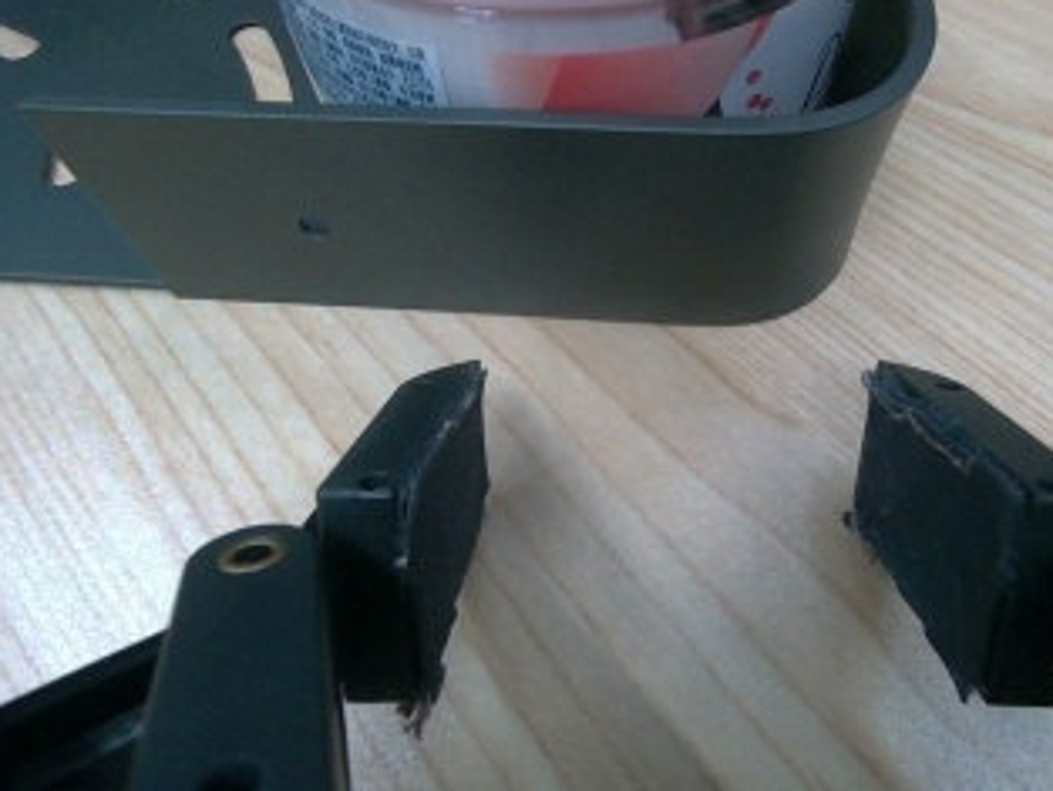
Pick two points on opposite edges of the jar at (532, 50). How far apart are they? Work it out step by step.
Physical span ≈ 7.5 cm
Endpoints: (301, 50), (836, 50)
Apparent span = 836 − 301 = 535 px
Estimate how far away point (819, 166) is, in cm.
9.6
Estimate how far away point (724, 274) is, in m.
0.112
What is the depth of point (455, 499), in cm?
7.8
